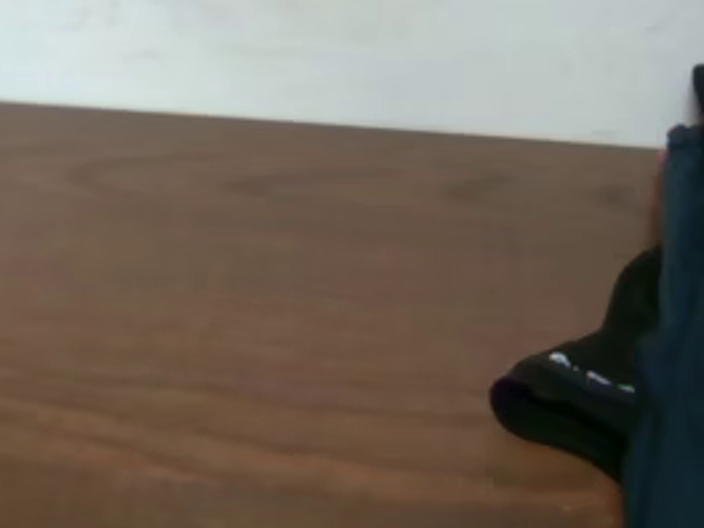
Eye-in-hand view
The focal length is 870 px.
So how far away from us is pixel x=100, y=156 in this picture?
(a) 265.4 centimeters
(b) 56.7 centimeters
(c) 94.9 centimeters
(d) 158.7 centimeters
b
distance from camera to pixel x=620, y=513?
(a) 31.5 centimeters
(b) 54.9 centimeters
a
For this image, determine the depth of pixel x=100, y=500.
(a) 32.0 centimeters
(b) 45.5 centimeters
a
How far are pixel x=4, y=348 and pixel x=620, y=513 from each other?
(a) 85.8 centimeters
(b) 27.3 centimeters
(c) 48.4 centimeters
(d) 152.2 centimeters
b
Compute the depth of pixel x=692, y=198 in camera coordinates.
(a) 90.4 centimeters
(b) 45.3 centimeters
(c) 22.7 centimeters
b
Work out how far pixel x=582, y=49 is from the camera's viewpoint.
(a) 56.9 centimeters
(b) 27.4 centimeters
(c) 13.2 centimeters
(d) 118.4 centimeters
a
